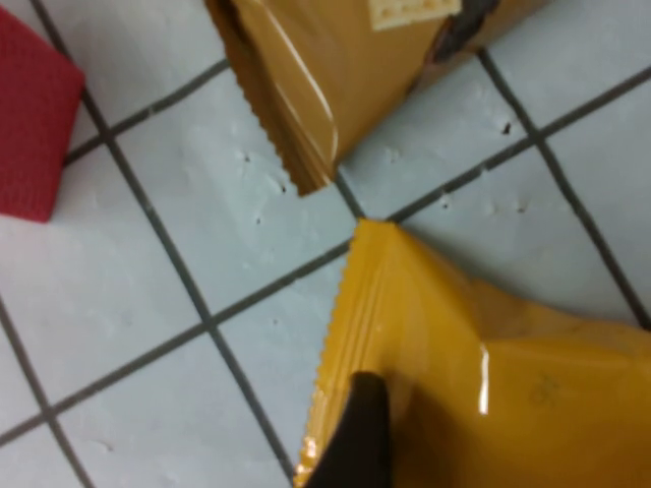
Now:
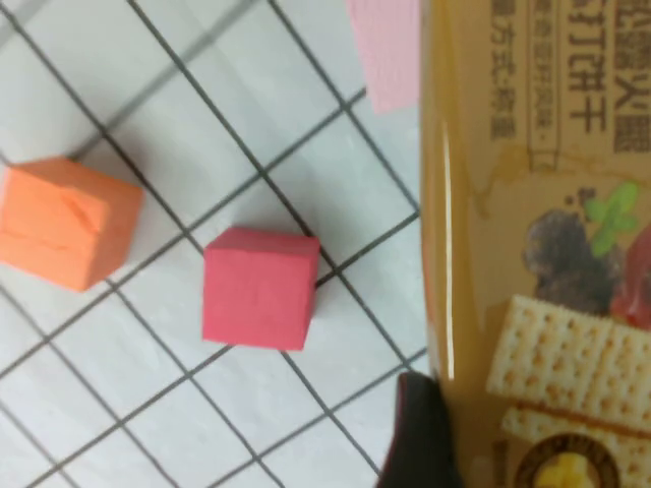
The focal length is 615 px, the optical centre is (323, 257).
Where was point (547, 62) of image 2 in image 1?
out of view
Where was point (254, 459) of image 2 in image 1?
out of view
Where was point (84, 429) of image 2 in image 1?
out of view
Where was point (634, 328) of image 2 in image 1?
out of view
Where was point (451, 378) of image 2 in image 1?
moved
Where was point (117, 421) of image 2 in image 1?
out of view
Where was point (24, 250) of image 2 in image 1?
out of view
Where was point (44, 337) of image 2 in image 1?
out of view
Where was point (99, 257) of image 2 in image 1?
out of view
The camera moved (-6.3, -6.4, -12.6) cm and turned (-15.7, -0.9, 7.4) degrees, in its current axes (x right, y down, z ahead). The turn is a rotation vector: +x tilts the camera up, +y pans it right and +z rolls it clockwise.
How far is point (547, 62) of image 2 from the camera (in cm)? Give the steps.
Same point in image 1: out of view, so can't triangulate
Depth by eye ~ 8.6 cm
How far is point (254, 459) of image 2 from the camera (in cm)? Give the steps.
Same point in image 1: out of view, so can't triangulate
Depth by eye ~ 28.0 cm
